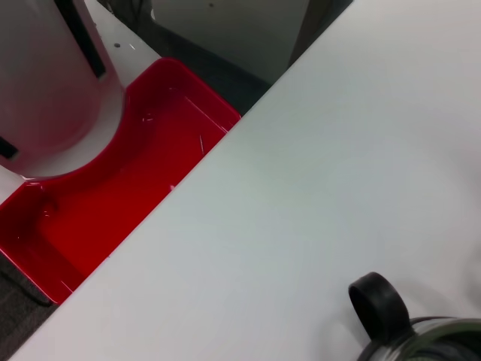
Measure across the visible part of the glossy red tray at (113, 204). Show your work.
Physical size ≈ 36.9 cm
Edges: (18, 267), (201, 80)
Size in the image = sqrt((201 - 18)^2 + (267 - 80)^2) = 262 px
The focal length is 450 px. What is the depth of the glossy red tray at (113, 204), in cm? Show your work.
Depth = focal length * physical size / size in the image = 450 * 36.9 / 262 = 63.4 cm
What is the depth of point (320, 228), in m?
0.210
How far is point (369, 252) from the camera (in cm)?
20.8
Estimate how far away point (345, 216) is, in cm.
21.2
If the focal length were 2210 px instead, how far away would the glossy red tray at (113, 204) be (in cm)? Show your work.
Depth = focal length * physical size / size in the image = 2210 * 36.9 / 262 = 311.3 cm
